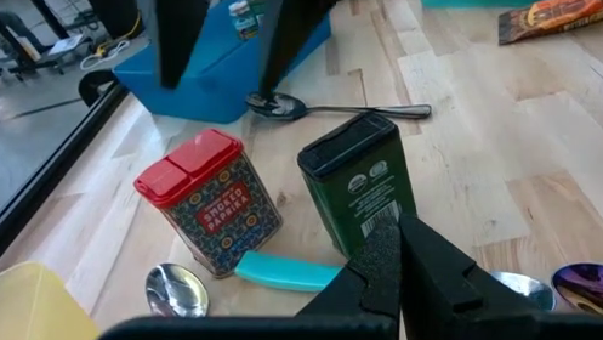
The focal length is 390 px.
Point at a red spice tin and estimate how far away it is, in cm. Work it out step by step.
Pixel: (210, 200)
Edges: (173, 149), (259, 247)
Apparent size = sqrt((259 - 173)^2 + (247 - 149)^2) = 130 px
Physical size ≈ 9.1 cm
Distance = focal length * physical size / apparent size = 390 * 9.1 / 130 = 27.3 cm
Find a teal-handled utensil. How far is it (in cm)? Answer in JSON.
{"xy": [290, 271], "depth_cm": 25.3}
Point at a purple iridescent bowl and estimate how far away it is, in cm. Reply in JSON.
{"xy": [599, 288], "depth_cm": 19.5}
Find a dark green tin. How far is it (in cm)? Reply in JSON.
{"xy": [362, 181], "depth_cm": 22.5}
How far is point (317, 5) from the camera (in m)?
0.208
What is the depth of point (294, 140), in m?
0.393
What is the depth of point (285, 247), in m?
0.287
